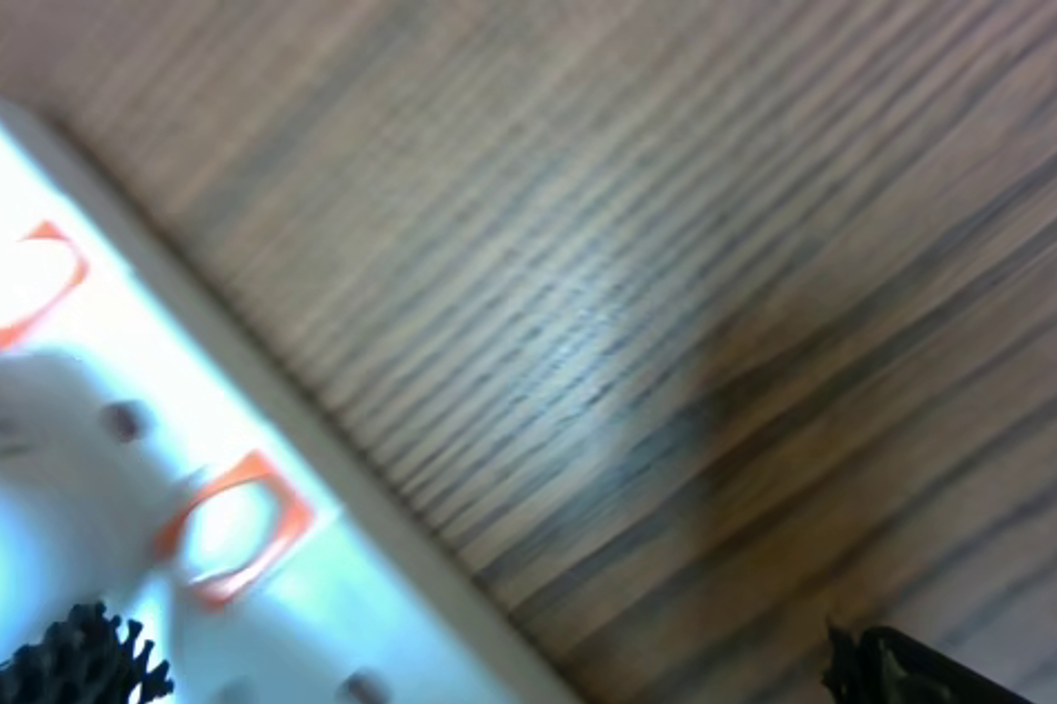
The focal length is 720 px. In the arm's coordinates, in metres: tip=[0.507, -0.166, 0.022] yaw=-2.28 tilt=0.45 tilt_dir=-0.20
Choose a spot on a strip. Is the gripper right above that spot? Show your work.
Strip: pixel (43, 423)
Where the gripper would land: (538, 599)
Offset right in the image ≈ -0.063 m
Offset up in the image ≈ 0.030 m
Image right, in the arm's axes = (cos(yaw), sin(yaw)) = (cos(-2.28), sin(-2.28)) = (-0.651, -0.759)
Image up, in the arm's axes = (-sin(yaw), cos(yaw)) = (0.759, -0.651)
Move = offset right * image right + offset up * image up = -0.063 * (-0.651, -0.759) + 0.030 * (0.759, -0.651) = (0.064, 0.028) m
Goal = tip + move = (0.507, -0.166) + (0.064, 0.028) = (0.571, -0.138) m
Length of the move = sqrt(0.064^2 + 0.028^2) = 0.070 m
Lined up (within 0.02 m)? 0.070 >= 0.02, so no
